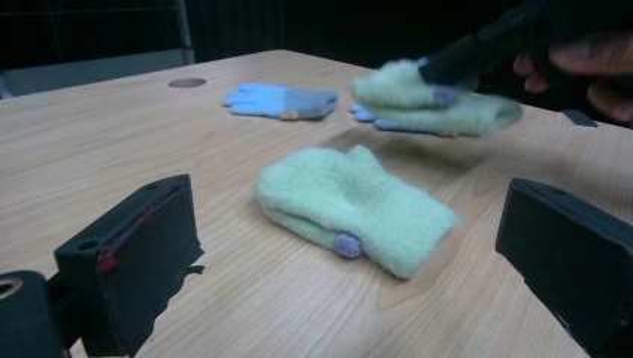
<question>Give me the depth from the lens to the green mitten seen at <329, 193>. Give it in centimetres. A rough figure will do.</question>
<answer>approx. 19 cm</answer>
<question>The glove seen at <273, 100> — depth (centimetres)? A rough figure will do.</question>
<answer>approx. 36 cm</answer>
